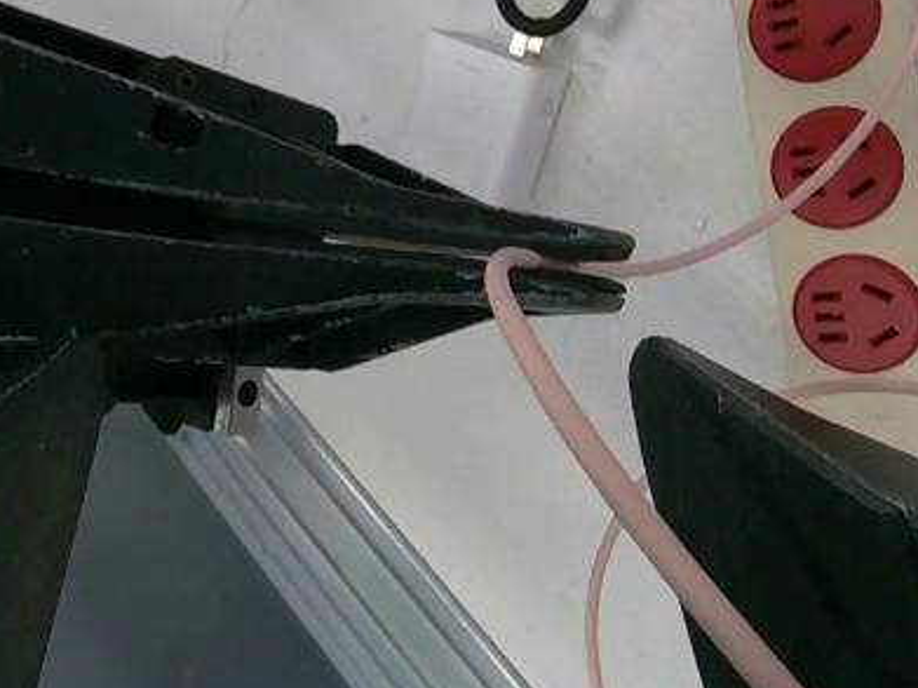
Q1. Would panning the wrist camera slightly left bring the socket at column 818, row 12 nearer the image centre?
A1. no

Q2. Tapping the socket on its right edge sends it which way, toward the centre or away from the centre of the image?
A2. toward the centre

